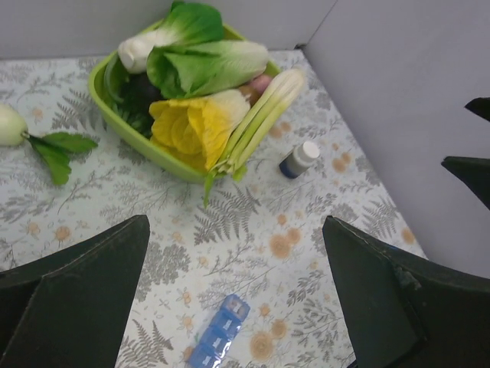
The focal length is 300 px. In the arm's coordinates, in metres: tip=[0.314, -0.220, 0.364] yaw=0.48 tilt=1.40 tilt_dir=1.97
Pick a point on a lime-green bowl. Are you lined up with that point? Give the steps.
Lime-green bowl: pixel (101, 96)
Going straight down, the gripper lands at: (135, 306)
Offset right in the image ~ -0.115 m
Offset up in the image ~ 0.306 m
Image right, in the arm's axes = (cos(yaw), sin(yaw)) = (cos(0.48), sin(0.48)) = (0.887, 0.462)
Image up, in the arm's axes = (-sin(yaw), cos(yaw)) = (-0.462, 0.887)
Move = offset right * image right + offset up * image up = -0.115 * (0.887, 0.462) + 0.306 * (-0.462, 0.887) = (-0.243, 0.218) m
Target = tip + move = (0.314, -0.220) + (-0.243, 0.218) = (0.071, -0.002) m
Distance to move = sqrt((-0.243)**2 + 0.218**2) = 0.326 m
Lined up (within 0.02 m)? 0.326 >= 0.02, so no
